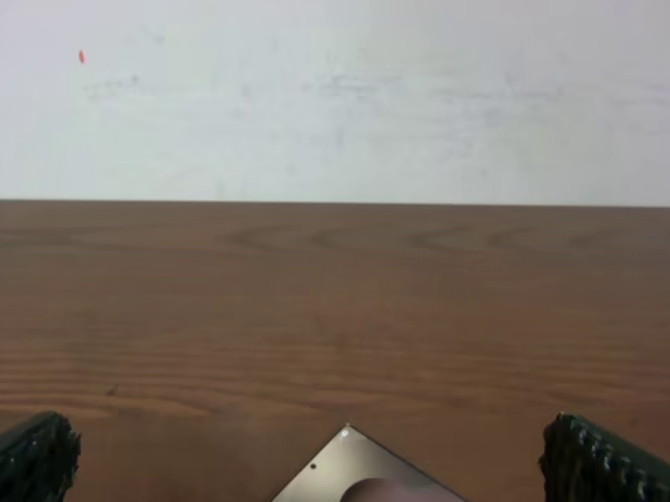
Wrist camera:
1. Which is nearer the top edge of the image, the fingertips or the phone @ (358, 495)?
the fingertips
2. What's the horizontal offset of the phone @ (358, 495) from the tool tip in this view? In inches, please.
1.0 right
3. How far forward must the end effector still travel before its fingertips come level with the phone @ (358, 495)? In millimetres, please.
111
